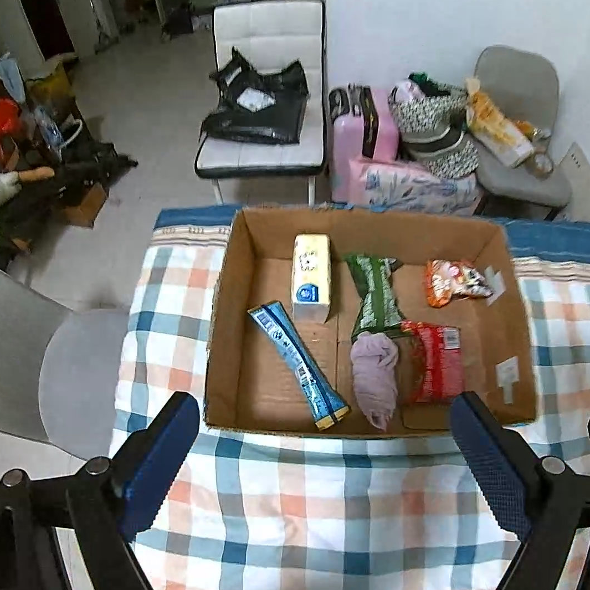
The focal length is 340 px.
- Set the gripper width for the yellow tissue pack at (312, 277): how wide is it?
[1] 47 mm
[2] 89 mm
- [1] 47 mm
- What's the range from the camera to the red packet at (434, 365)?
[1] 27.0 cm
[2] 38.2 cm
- [2] 38.2 cm
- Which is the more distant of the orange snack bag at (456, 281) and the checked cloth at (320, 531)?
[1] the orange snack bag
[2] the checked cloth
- [1] the orange snack bag
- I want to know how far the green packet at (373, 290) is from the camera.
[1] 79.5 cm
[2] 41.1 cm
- [2] 41.1 cm
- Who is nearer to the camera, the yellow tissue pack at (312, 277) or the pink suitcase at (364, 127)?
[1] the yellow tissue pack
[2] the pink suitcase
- [1] the yellow tissue pack
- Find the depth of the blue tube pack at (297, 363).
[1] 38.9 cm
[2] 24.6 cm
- [1] 38.9 cm
